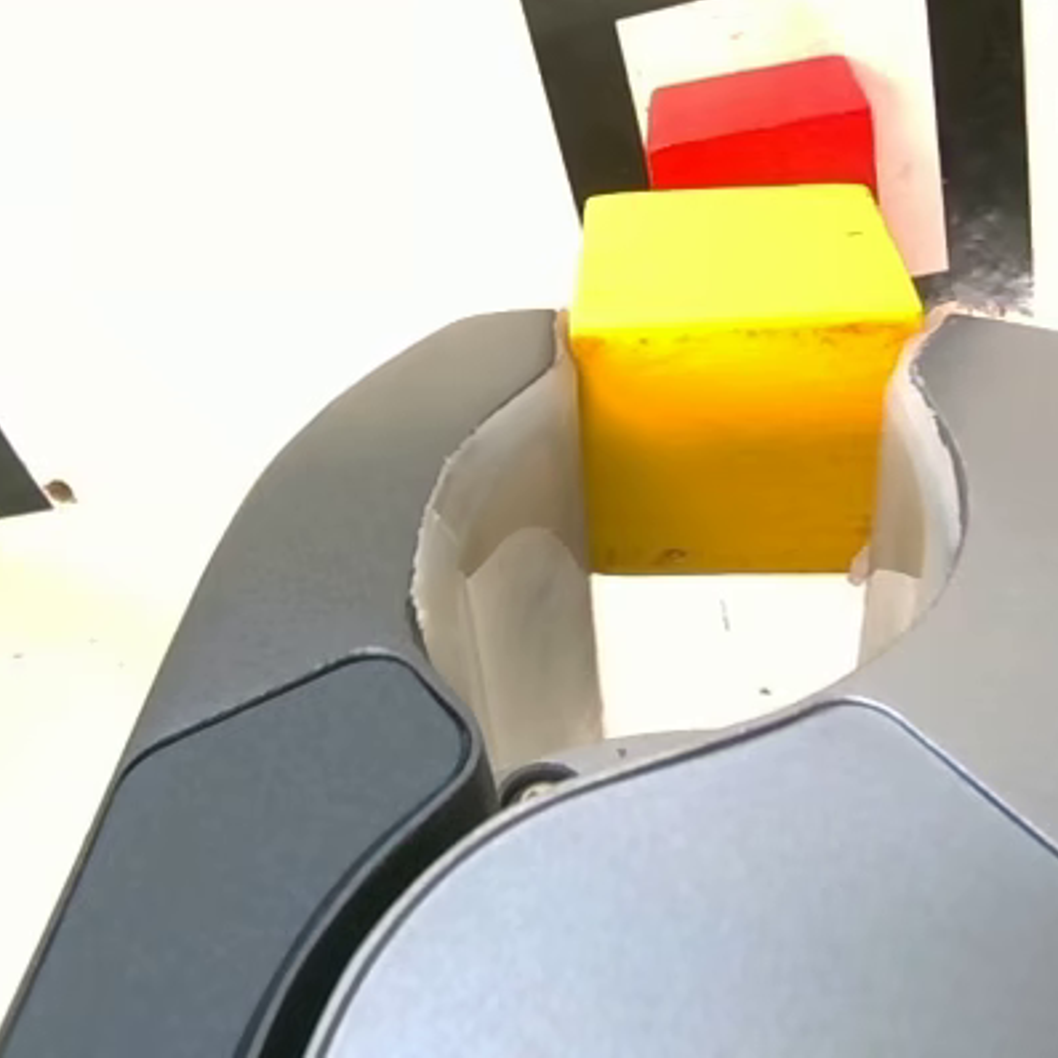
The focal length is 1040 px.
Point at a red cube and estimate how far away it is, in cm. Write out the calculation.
Position in the image: (787, 123)
Opposite edges: (648, 122), (870, 122)
Size in pixels = 870 − 648 = 222 px
True size ≈ 4.2 cm
Depth = focal length × true size ÷ size in pixels = 1040 × 4.2 ÷ 222 = 19.7 cm
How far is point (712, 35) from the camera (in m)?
0.214
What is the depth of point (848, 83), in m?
0.194
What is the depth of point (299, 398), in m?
0.270
